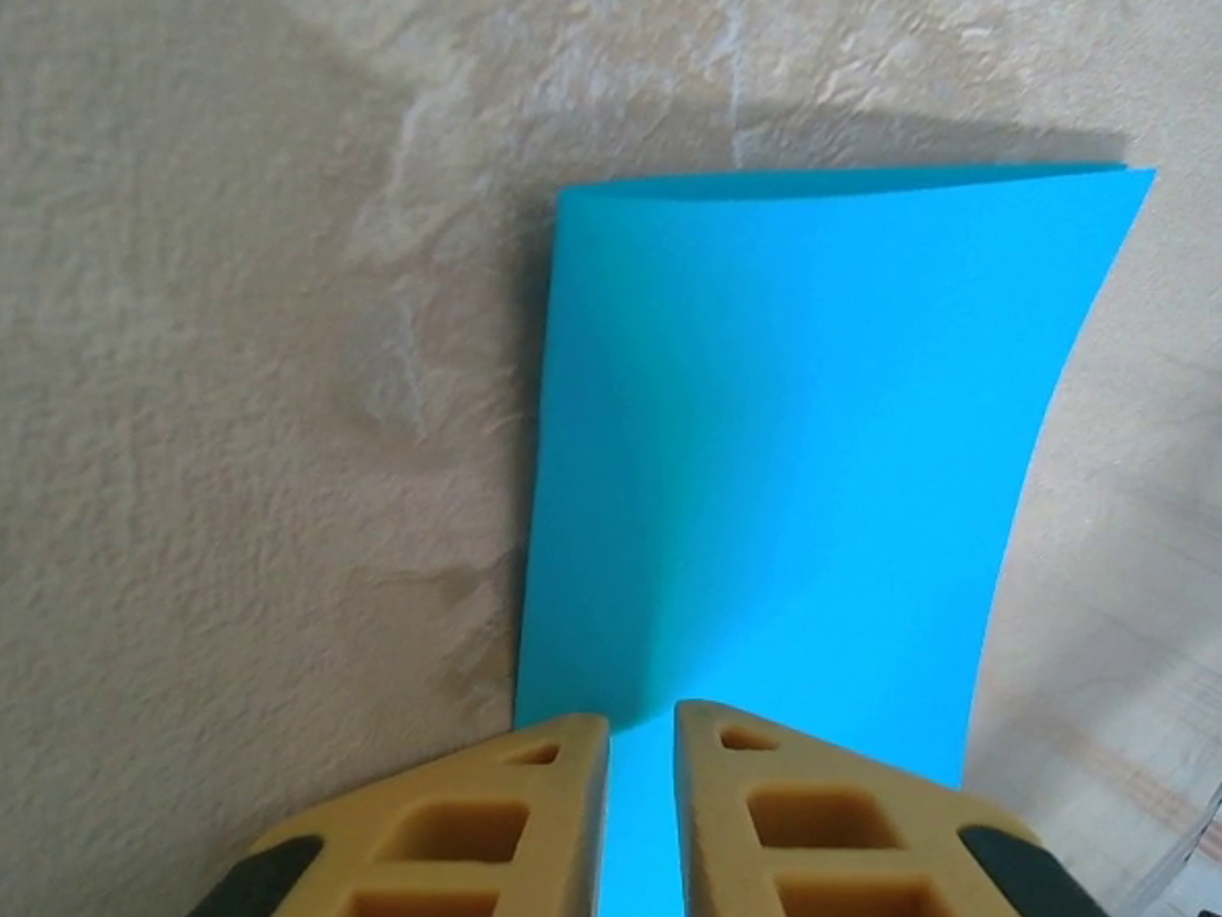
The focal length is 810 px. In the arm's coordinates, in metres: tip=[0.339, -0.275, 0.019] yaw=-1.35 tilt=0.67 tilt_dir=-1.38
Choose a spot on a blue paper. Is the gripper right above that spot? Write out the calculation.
Blue paper: at (804, 367)
Spot straight below the gripper: (622, 729)
Gap right in the picture ≈ 0.024 m
Gap up in the picture ≈ 0.041 m
Picture right, in the arm's axes = (cos(yaw), sin(yaw)) = (cos(-1.35), sin(-1.35)) = (0.219, -0.976)
Picture up, in the arm's axes = (-sin(yaw), cos(yaw)) = (0.976, 0.219)
Move = gap right × picture right + gap up × picture up = 0.024 × (0.219, -0.976) + 0.041 × (0.976, 0.219) = (0.045, -0.014) m
New position = tip + move = (0.339, -0.275) + (0.045, -0.014) = (0.384, -0.289) m
Length of the move = √(0.045² + (-0.014)²) = 0.047 m
Lined up (within 0.02 m)? 0.047 ≥ 0.02, so no
